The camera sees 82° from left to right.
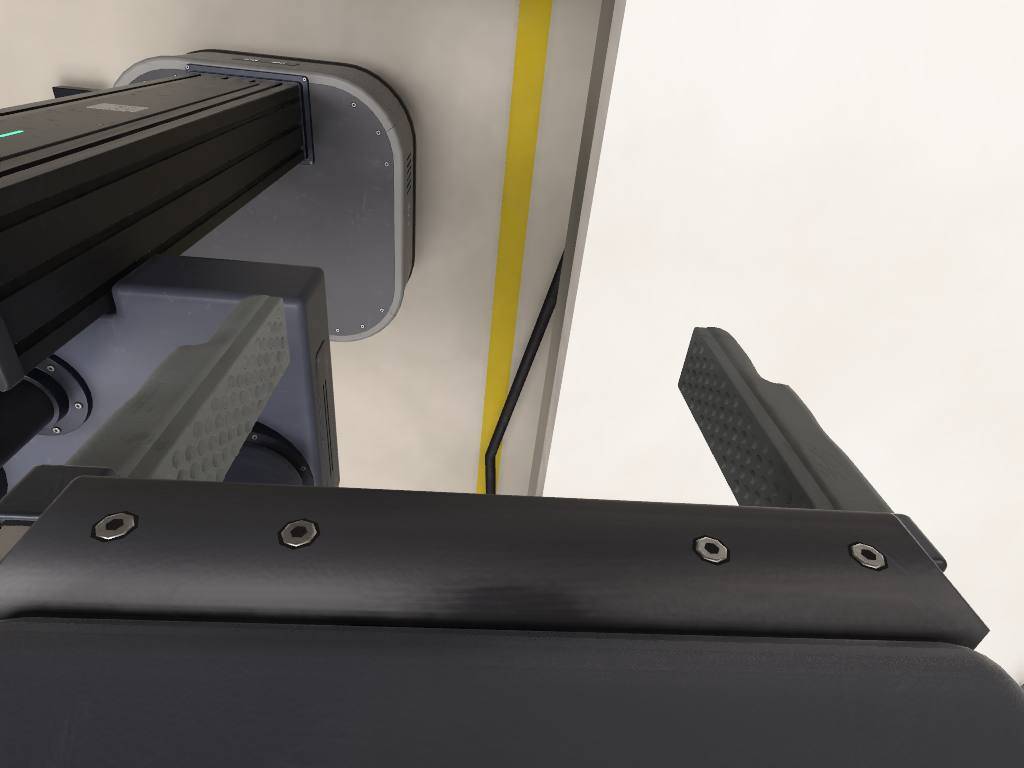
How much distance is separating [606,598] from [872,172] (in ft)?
1.573

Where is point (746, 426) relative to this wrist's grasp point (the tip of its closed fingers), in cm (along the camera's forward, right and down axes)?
(-3.6, 5.7, 2.1)

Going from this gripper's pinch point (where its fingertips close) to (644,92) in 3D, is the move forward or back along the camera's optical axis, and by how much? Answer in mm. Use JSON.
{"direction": "forward", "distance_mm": 233}

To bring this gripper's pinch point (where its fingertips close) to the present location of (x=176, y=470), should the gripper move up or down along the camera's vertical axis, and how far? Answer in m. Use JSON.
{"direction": "down", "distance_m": 0.026}

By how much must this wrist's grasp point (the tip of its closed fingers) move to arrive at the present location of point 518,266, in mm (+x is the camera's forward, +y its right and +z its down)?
(1184, 21, -260)

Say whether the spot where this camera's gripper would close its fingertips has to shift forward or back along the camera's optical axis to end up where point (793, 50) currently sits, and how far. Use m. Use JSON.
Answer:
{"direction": "forward", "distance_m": 0.223}

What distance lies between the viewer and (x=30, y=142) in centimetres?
43.9

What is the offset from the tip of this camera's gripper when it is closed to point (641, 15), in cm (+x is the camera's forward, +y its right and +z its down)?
(20.9, 8.8, -22.4)

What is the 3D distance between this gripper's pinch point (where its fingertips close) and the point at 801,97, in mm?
364

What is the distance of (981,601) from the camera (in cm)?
70.4

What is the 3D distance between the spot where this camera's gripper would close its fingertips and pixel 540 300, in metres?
1.251

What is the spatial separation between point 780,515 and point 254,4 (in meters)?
1.318

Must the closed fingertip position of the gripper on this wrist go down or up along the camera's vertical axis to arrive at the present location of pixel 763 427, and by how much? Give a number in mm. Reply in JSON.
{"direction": "down", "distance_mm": 20}

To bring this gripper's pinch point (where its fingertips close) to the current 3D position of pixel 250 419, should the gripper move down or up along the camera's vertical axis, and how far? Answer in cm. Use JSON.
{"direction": "down", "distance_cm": 2.0}

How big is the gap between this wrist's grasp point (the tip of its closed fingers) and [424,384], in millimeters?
1367

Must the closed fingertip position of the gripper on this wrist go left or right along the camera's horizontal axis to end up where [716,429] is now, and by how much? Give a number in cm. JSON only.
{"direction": "right", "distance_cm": 5.6}

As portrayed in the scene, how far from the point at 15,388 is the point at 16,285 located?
0.133 metres

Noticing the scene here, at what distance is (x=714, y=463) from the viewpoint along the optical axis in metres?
0.574

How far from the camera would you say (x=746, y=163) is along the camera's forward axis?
0.423m

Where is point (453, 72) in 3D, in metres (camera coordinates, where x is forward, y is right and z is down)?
(1.136, -0.114, -0.606)
